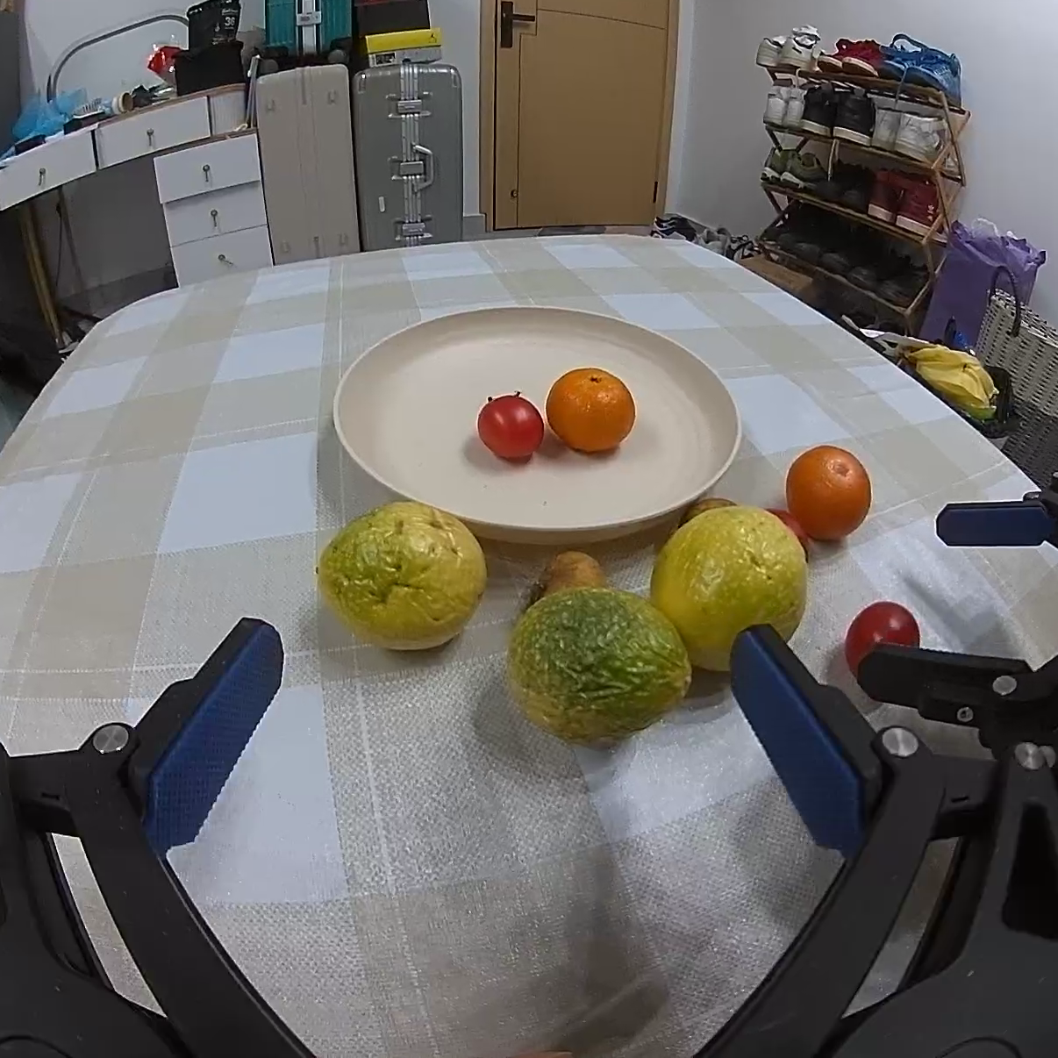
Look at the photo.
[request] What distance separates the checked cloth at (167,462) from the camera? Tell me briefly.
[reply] The camera is separated from the checked cloth at (167,462) by 12in.
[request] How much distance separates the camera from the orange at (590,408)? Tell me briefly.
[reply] In camera coordinates, the orange at (590,408) has a depth of 11in.
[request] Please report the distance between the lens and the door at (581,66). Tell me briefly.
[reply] Seen from the camera, the door at (581,66) lies at a depth of 95in.
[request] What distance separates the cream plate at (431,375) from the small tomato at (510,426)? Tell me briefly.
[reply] The Euclidean distance from the cream plate at (431,375) to the small tomato at (510,426) measures 4in.
